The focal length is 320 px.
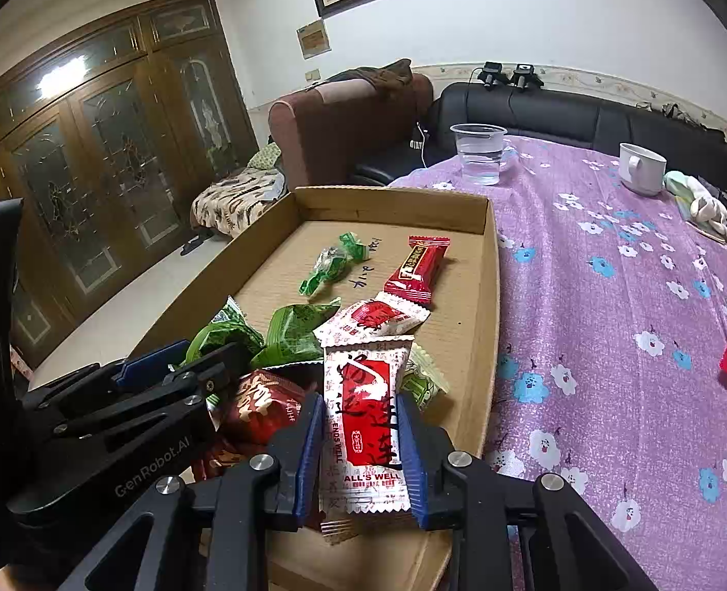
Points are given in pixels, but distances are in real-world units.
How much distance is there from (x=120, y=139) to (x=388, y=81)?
2321 mm

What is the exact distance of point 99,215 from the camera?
1.945 m

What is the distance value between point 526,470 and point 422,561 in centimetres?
5.9

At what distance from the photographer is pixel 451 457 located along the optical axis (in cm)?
7.5

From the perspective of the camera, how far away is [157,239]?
8.071ft

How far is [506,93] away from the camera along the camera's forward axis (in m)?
1.163

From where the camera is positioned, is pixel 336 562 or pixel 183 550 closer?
pixel 183 550

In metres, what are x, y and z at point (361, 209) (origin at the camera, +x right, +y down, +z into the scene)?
(-0.001, -0.086, 0.305)

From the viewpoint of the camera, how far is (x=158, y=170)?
2.273 metres

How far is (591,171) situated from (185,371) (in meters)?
0.588

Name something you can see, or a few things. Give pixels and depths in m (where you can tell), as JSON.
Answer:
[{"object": "white mug", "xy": [640, 167]}, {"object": "shallow cardboard box", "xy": [492, 295], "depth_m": 0.167}]

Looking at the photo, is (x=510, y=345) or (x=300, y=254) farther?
(x=300, y=254)

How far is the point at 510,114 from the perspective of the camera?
1.162m

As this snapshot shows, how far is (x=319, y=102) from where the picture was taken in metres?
1.098

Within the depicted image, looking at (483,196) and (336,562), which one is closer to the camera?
(336,562)

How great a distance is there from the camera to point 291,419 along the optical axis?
0.125 meters

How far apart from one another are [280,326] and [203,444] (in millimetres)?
83

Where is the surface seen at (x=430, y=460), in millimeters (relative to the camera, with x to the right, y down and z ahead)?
(19, 45, 76)
